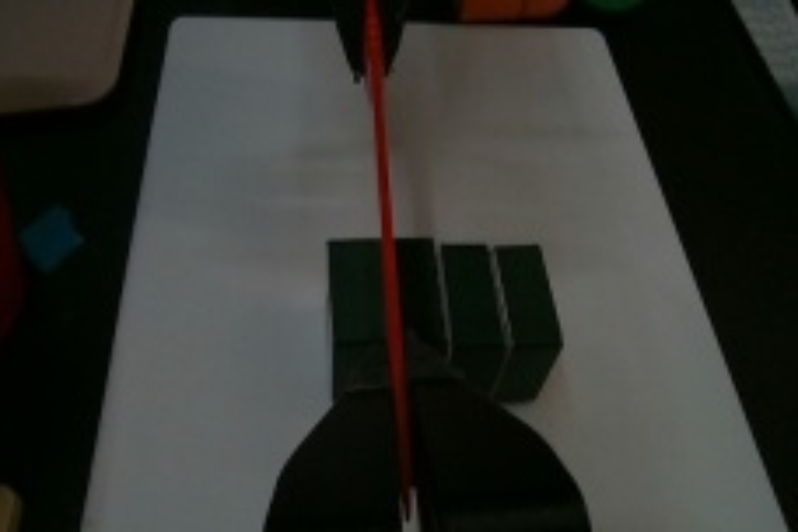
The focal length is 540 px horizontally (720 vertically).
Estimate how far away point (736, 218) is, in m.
0.29
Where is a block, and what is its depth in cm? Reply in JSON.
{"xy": [530, 306], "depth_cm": 20.7}
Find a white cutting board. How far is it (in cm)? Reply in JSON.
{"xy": [260, 152], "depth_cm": 28.8}
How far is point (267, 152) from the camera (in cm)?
28.8
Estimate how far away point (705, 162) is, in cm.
30.5
